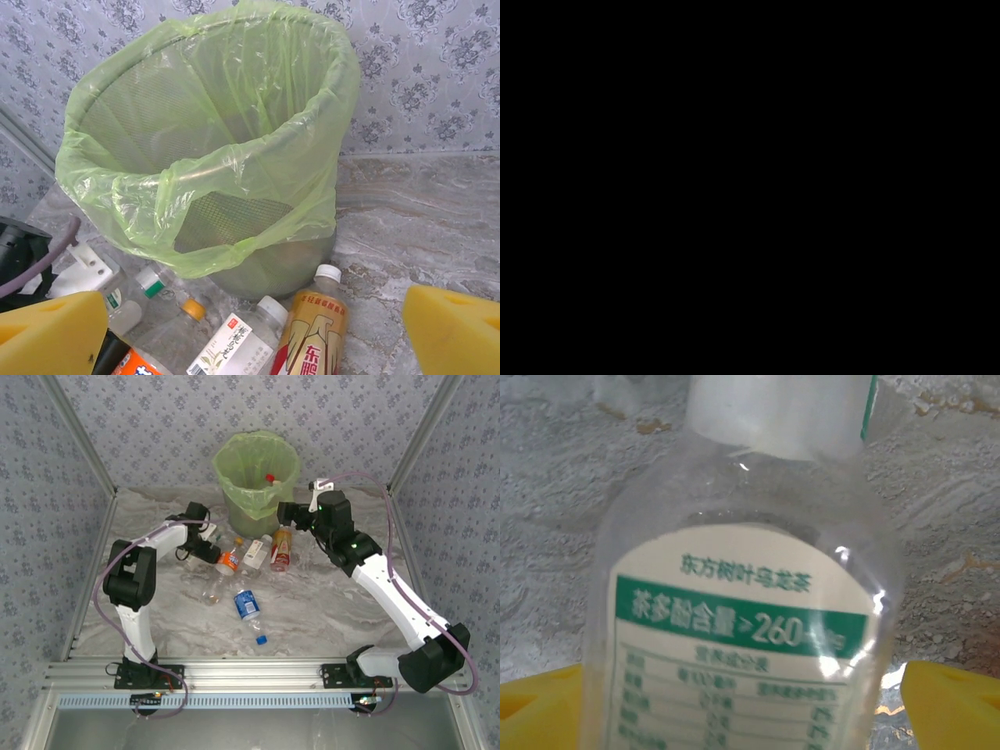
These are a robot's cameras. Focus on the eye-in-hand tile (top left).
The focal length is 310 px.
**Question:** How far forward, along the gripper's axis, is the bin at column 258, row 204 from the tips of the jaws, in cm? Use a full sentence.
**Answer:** The approach-axis offset between the TCP and the bin at column 258, row 204 is 12.0 centimeters.

